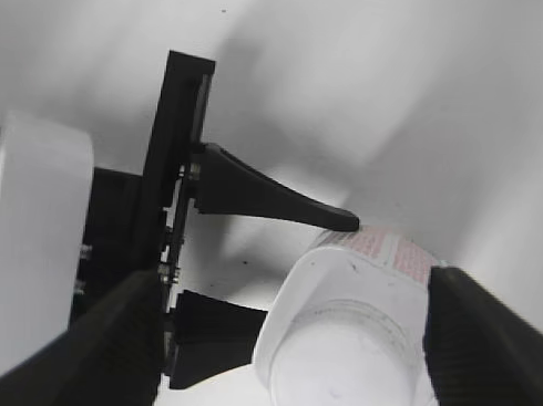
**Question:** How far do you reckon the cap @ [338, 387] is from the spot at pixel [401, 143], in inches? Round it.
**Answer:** 5 inches

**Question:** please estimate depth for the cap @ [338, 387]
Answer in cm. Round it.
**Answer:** 14 centimetres

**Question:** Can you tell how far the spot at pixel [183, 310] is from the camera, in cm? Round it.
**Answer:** 23 centimetres

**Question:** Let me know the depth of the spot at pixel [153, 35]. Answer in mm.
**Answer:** 274 millimetres

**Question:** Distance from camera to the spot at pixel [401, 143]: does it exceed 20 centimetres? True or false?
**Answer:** true

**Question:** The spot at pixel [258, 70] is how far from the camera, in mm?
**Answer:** 262 millimetres

